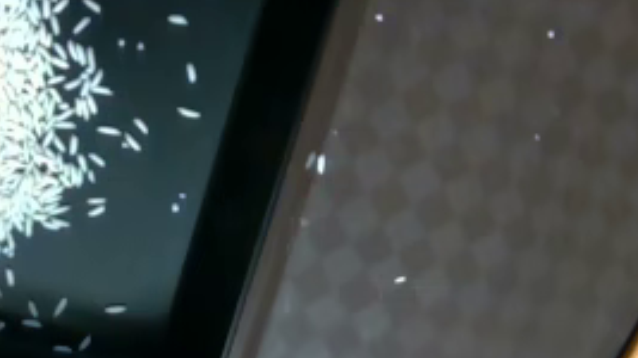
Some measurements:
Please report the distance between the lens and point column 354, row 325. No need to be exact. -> Roughly 281 mm from the viewpoint.
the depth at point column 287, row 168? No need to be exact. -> It's about 263 mm away.
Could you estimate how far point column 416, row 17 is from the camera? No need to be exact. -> It's about 268 mm away.
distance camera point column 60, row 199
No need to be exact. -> Approximately 239 mm.
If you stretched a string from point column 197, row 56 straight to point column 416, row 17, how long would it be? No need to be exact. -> Roughly 75 mm in a straight line.
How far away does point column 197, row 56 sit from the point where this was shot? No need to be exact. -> Approximately 246 mm.
